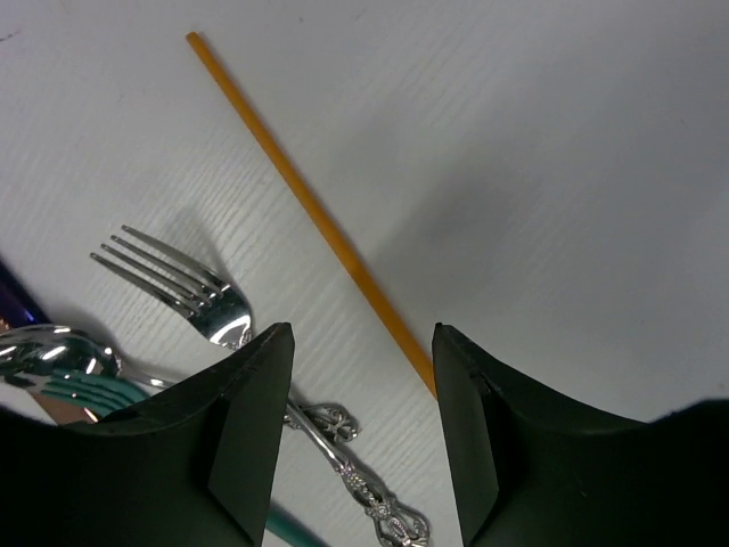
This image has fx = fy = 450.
(1) If the aim is to nudge the silver fork located at (194, 296) so it ends up further from the ornate silver handle located at (365, 479), should the gripper contact the silver fork located at (194, 296) on its right or left side from the camera's perspective?
Solution: right
(2) Once the picture is rotated 180 degrees, which would have the larger top-origin y pixel value, the silver fork located at (194, 296) or the ornate silver handle located at (365, 479)?
Solution: the silver fork
(3) If someone pokes the left side of the silver fork located at (194, 296) from the camera's perspective, does it slide closer or farther with respect to the orange chopstick located at (308, 205)?
Solution: closer
